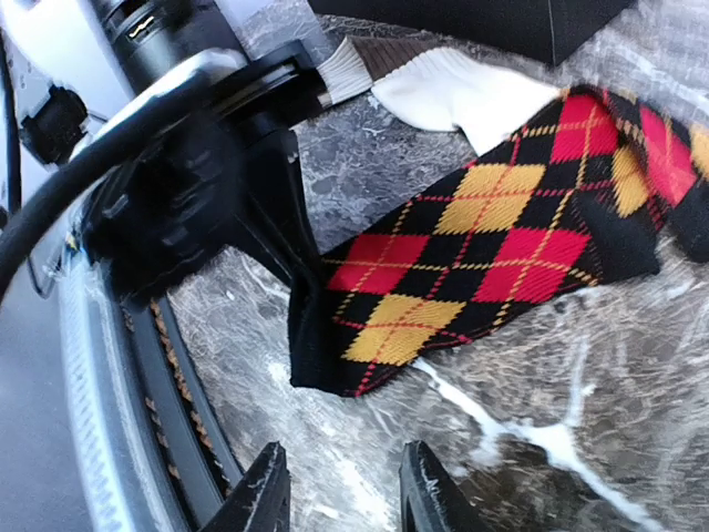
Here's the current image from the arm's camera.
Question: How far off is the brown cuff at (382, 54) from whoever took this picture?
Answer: The distance from the camera to the brown cuff at (382, 54) is 292 millimetres.

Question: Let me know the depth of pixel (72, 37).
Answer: Along the camera's viewing axis, pixel (72, 37) is 438 millimetres out.

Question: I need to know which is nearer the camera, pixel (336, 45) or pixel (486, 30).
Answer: When pixel (336, 45) and pixel (486, 30) are compared by distance to the camera, the closer is pixel (486, 30).

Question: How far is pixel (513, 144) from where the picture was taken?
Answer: The distance from the camera to pixel (513, 144) is 159 millimetres.

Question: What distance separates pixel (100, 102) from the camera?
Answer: Looking through the camera, pixel (100, 102) is about 539 millimetres away.

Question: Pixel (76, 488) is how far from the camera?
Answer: By my estimate, pixel (76, 488) is 189 millimetres from the camera.

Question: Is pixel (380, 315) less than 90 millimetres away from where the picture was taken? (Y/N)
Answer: N.

